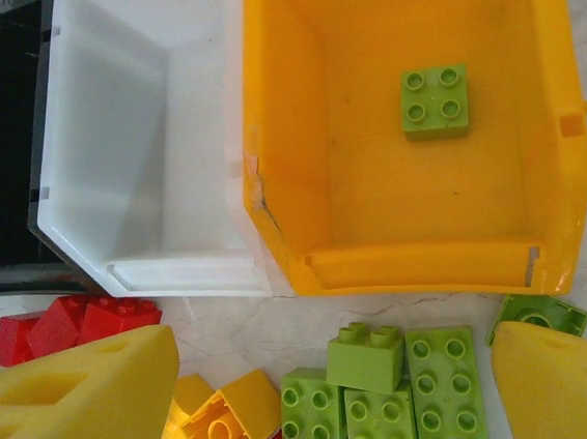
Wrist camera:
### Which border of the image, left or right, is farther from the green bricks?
Left.

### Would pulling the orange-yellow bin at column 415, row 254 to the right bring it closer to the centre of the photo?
No.

